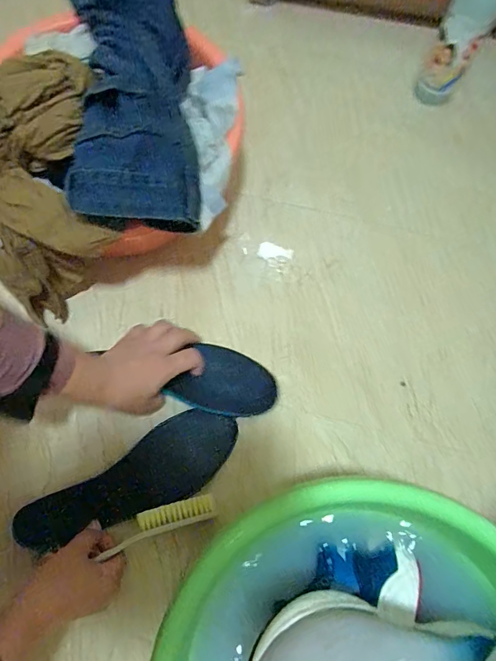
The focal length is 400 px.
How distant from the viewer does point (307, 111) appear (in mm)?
699

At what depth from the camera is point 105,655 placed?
0.399 metres

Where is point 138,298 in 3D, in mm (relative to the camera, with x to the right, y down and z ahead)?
(-155, -42, 560)

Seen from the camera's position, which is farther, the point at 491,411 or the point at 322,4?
the point at 322,4

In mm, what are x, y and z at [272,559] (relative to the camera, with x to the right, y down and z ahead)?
(24, 225, 374)

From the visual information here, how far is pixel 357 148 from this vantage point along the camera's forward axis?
0.657m

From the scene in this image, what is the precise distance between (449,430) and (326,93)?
56.3cm

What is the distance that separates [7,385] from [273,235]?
41.0 centimetres

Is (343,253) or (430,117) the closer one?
(343,253)

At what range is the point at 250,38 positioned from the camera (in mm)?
769

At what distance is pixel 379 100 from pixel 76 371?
62.3cm

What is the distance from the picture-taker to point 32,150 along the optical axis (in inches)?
16.93

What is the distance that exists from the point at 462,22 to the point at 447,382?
0.469 meters

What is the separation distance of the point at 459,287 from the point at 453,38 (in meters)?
0.330

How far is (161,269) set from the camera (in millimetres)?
573

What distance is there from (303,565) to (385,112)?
655 millimetres

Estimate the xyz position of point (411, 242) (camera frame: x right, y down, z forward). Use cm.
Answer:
(23.4, -12.3, 62.2)

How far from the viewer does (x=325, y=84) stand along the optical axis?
2.387ft

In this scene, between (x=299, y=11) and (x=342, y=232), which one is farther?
(x=299, y=11)

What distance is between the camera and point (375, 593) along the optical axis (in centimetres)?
35.9

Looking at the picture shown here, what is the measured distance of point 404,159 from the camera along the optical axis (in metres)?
0.651

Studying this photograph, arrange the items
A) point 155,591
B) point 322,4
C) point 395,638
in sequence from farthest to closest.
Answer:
point 322,4
point 155,591
point 395,638

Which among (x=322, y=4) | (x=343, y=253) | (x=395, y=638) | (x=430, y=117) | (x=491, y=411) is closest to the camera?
(x=395, y=638)
